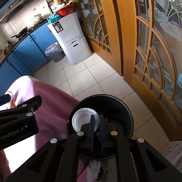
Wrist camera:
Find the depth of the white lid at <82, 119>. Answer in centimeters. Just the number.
13.0
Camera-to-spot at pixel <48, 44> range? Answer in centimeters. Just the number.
130.1
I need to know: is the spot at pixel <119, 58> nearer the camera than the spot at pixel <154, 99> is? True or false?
False.
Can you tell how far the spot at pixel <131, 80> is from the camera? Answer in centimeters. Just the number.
68.2
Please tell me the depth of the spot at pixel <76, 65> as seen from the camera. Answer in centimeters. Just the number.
119.2
